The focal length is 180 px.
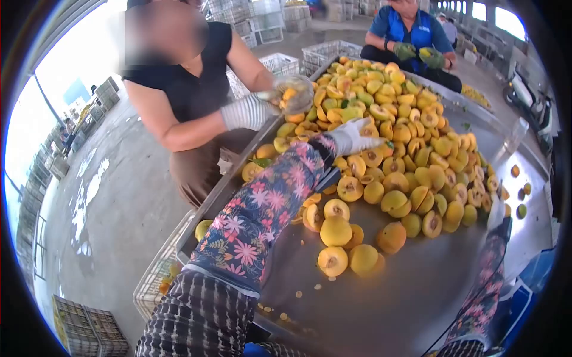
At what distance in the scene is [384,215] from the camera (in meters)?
0.41

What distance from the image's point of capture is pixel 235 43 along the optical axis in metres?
0.47

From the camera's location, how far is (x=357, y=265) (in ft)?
0.98

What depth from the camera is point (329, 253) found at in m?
0.32

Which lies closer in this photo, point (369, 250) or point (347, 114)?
point (369, 250)

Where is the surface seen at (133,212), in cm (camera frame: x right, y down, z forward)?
(-110.1, 26.5, 97.4)

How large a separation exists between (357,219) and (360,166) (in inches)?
5.15

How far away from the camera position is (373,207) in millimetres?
415

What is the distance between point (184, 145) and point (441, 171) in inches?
26.31

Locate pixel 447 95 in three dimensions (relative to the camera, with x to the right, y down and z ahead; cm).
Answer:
(89.4, -44.3, 63.6)

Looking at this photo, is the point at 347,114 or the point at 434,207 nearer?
the point at 434,207

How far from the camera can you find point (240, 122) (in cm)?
41.7

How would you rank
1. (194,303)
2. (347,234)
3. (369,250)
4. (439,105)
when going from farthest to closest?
(439,105)
(347,234)
(369,250)
(194,303)

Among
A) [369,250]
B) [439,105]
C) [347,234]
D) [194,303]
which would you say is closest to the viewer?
[194,303]

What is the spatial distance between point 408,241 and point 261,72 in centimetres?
63.1

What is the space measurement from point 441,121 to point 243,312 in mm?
721

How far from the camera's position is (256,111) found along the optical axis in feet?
1.32

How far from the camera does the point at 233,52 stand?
479 millimetres

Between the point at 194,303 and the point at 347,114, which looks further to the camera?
the point at 347,114

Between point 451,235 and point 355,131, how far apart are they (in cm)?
36.7

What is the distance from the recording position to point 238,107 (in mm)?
393

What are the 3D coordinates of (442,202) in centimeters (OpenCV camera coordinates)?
(37.3, 6.3, 31.2)

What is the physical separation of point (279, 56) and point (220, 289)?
5.484 feet
